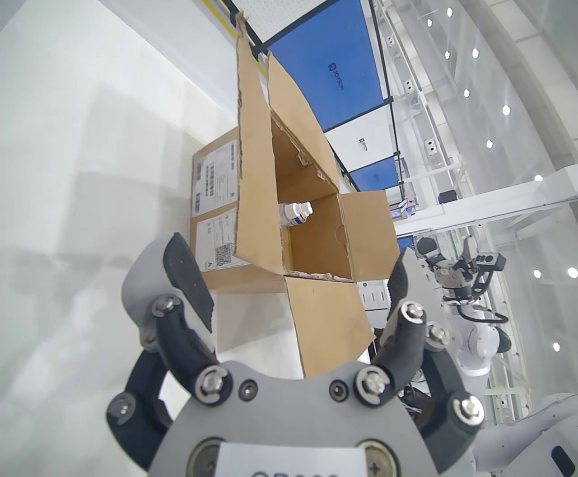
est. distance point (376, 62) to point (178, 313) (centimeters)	300
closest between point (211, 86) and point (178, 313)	point (178, 313)
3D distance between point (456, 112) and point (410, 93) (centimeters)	145
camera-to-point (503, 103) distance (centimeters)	436
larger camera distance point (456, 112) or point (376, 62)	point (456, 112)
